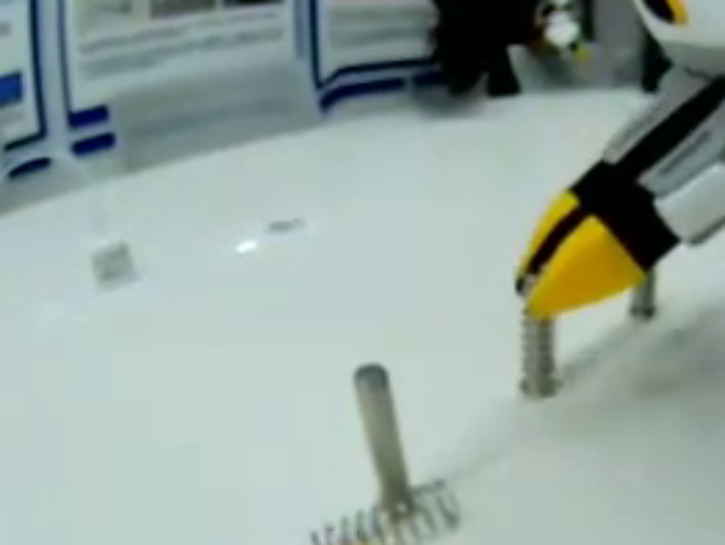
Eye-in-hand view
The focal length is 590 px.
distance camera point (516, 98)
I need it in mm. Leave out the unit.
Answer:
1383
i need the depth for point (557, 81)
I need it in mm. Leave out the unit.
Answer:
1483
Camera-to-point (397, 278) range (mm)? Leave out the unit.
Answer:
404
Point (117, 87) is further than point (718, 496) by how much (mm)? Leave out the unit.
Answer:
1777
